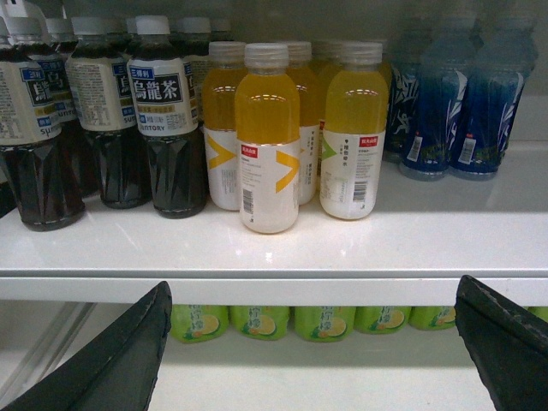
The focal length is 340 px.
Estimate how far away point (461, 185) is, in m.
0.49
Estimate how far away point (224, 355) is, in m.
0.54
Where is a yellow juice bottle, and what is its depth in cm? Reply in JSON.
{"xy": [267, 94], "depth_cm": 30.8}
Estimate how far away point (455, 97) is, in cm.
44.5
